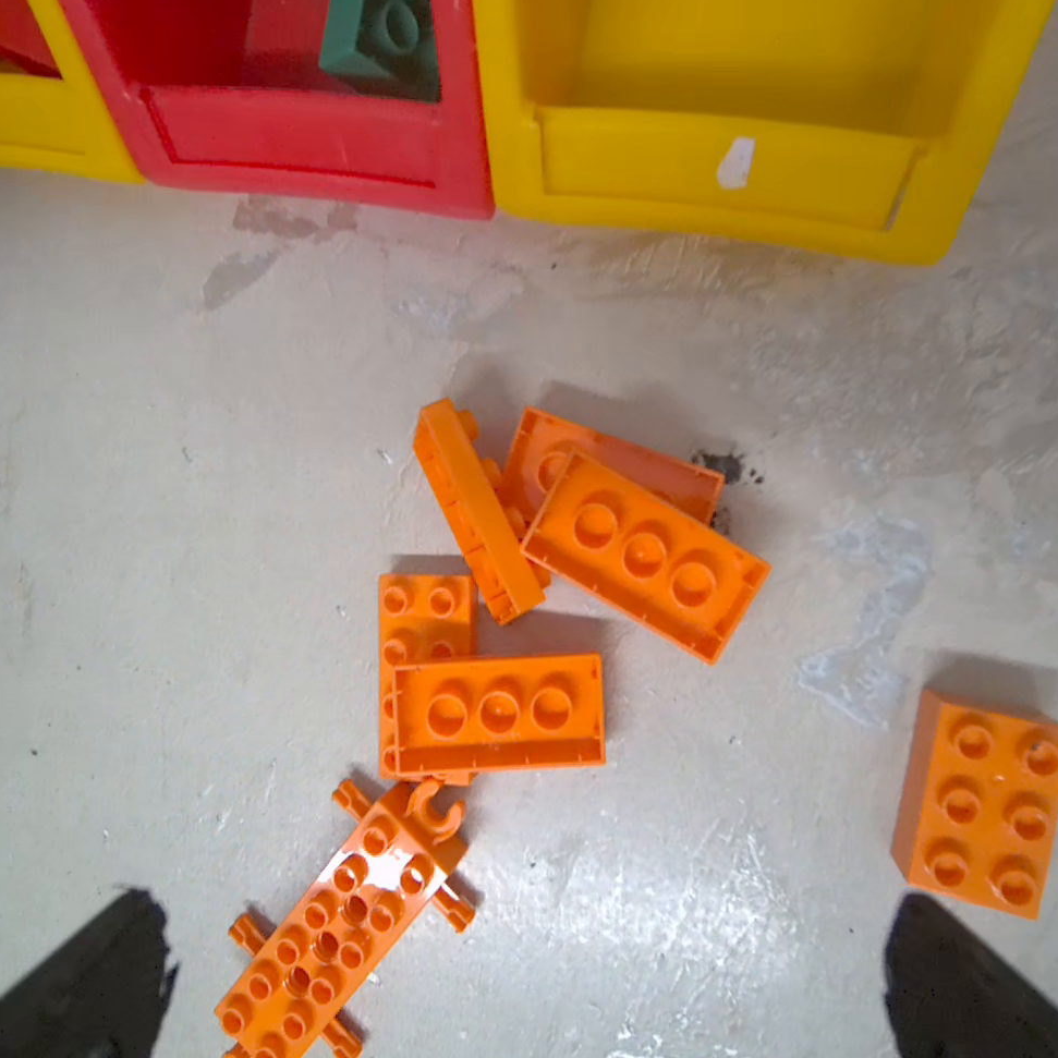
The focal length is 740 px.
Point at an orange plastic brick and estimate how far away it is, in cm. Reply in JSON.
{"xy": [651, 559], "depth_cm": 21.0}
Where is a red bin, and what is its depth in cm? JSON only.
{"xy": [193, 23], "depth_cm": 23.5}
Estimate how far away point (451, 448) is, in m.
0.215
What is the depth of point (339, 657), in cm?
25.7
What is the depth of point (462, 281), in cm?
24.5
